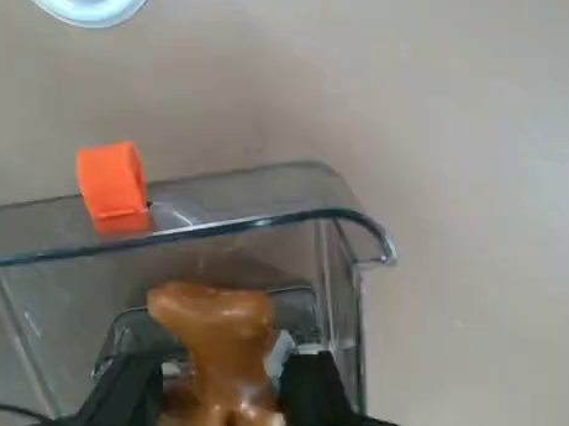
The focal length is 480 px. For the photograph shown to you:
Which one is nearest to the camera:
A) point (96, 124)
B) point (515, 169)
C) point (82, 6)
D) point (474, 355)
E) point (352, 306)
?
point (82, 6)

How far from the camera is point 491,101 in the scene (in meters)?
0.245

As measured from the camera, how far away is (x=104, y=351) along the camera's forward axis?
0.252 metres

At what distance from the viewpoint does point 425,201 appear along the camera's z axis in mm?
267

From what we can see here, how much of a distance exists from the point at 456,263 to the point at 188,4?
204 mm

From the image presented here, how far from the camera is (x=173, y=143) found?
240 millimetres

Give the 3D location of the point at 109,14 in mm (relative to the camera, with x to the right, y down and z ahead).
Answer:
(-78, -89, 209)

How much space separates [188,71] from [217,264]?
10.9 centimetres

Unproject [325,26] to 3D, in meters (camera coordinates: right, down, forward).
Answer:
(0.018, -0.086, 0.222)

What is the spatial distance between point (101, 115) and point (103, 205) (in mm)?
129

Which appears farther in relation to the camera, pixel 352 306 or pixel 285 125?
pixel 352 306

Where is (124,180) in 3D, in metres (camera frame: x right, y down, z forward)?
(-0.040, -0.008, 0.116)

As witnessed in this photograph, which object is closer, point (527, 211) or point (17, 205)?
point (17, 205)

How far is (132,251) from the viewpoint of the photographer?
0.264 meters

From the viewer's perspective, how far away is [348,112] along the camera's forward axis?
0.241m

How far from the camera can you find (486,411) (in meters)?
0.346

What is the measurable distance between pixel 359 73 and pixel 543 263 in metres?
0.164

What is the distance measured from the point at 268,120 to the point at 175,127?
0.046 meters

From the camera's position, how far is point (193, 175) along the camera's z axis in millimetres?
249

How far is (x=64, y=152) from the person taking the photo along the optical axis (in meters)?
0.237

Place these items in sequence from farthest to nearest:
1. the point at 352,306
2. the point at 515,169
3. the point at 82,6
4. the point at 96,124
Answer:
the point at 352,306, the point at 515,169, the point at 96,124, the point at 82,6

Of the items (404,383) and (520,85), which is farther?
(404,383)

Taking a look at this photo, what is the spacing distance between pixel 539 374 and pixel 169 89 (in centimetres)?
30.5
